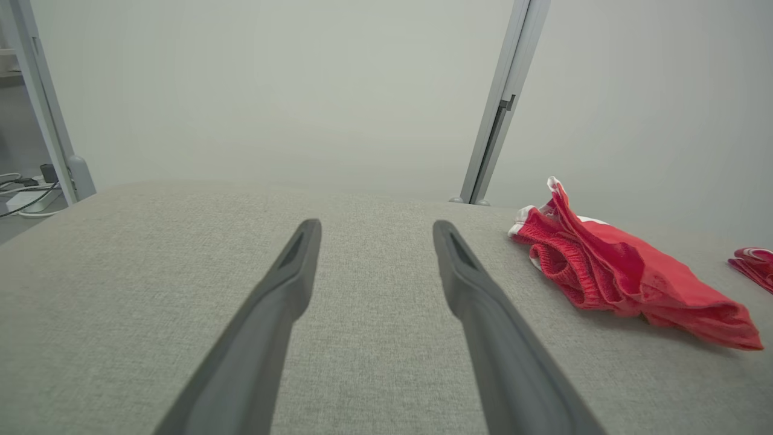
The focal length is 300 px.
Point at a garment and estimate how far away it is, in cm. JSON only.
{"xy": [613, 273], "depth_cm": 23.3}
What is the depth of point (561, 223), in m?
0.29
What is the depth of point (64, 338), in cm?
18.6
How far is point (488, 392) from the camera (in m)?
0.06
